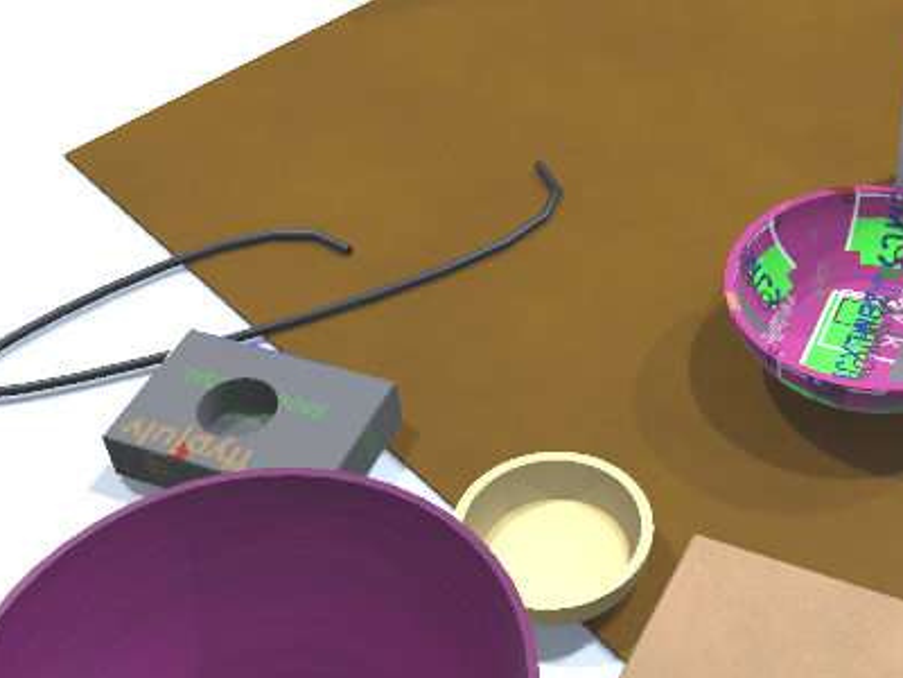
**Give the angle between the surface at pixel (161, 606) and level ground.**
53°

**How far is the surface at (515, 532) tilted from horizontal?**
0°

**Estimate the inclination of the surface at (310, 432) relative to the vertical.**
90°

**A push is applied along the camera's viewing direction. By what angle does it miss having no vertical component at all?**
43°

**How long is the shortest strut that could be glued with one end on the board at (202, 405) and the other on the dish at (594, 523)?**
3.7 centimeters

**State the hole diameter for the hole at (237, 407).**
2.4 centimeters

